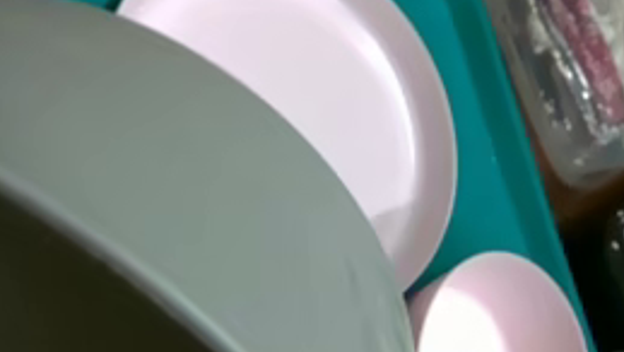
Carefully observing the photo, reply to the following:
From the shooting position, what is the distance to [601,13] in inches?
18.11

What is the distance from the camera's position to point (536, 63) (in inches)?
18.98

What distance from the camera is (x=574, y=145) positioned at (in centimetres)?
48.3

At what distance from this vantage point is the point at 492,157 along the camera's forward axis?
0.457 meters

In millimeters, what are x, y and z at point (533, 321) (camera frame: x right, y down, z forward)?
(116, 76, 396)

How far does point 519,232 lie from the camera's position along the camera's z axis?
17.93 inches

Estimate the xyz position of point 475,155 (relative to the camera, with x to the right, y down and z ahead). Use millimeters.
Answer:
(96, -12, 450)

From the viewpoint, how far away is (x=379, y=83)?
16.26 inches

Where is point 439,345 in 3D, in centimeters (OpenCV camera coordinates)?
(6.3, 8.3, 37.6)

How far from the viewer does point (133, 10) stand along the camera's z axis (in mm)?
332

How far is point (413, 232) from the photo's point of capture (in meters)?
0.393

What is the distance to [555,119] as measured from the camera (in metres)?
0.484
